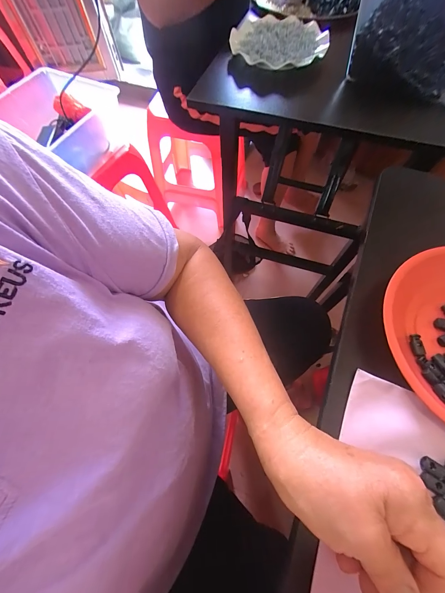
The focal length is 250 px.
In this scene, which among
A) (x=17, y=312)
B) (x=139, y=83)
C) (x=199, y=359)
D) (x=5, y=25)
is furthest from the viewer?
(x=139, y=83)

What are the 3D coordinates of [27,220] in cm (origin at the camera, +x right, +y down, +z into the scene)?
(-11.6, -4.5, 14.8)

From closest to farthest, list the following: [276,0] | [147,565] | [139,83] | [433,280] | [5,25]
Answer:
1. [147,565]
2. [433,280]
3. [276,0]
4. [5,25]
5. [139,83]

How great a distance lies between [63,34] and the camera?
1408mm

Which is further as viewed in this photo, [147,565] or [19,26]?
[19,26]

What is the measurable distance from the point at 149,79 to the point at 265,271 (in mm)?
1657

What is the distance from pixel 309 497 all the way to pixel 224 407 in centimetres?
27.0

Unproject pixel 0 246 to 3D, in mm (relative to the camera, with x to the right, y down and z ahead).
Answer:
(-117, -26, 130)

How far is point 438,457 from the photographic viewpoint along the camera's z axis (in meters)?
0.205

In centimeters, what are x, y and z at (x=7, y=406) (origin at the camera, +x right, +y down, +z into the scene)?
(-11.6, 5.9, 13.4)

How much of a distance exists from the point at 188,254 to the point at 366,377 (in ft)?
0.719

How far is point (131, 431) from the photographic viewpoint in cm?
18.4

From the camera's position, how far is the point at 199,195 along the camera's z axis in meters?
1.157

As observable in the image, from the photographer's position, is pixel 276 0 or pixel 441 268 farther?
pixel 276 0

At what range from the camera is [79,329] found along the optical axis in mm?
159

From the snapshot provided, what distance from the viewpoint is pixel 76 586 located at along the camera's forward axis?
0.495 ft

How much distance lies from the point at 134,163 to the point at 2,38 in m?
1.412

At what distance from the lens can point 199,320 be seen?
25.4 cm

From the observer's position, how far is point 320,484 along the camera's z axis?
15.0 centimetres

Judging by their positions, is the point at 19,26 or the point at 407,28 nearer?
the point at 407,28

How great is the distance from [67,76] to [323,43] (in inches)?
29.64

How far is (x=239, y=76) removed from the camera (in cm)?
50.4

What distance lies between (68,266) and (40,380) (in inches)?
2.95
